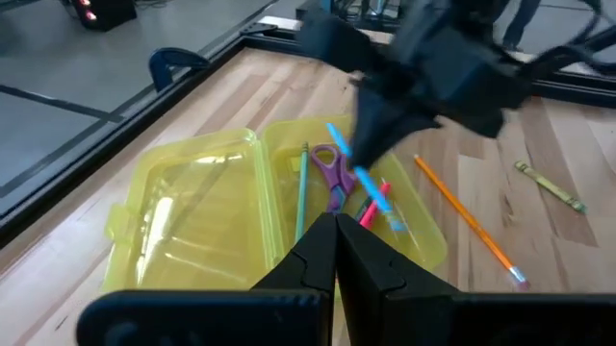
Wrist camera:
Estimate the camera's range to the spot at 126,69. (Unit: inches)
The camera is 95.9 inches from the spot at 126,69.
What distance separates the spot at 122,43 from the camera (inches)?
Around 110.0 inches.
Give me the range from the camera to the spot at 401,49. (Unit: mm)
About 232 millimetres from the camera.
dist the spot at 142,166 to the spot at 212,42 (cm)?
I get 284.1 centimetres.
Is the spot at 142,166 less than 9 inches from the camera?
Nope
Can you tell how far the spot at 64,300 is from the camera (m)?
0.257 metres or so.
